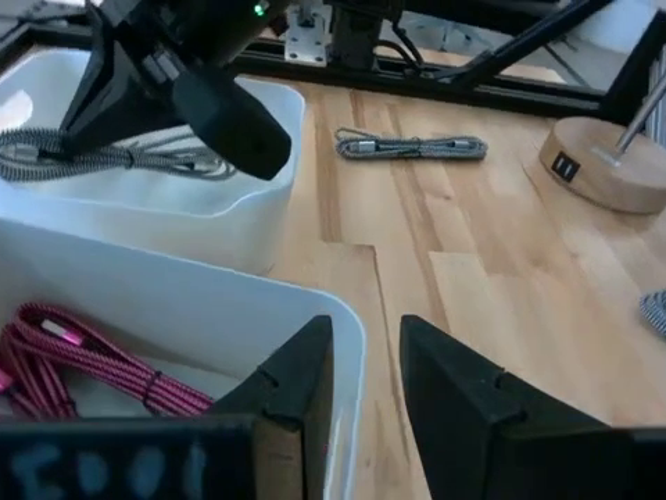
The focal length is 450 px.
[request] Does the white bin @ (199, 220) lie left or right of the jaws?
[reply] left
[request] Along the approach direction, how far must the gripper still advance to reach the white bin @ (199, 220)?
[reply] 6.5 in
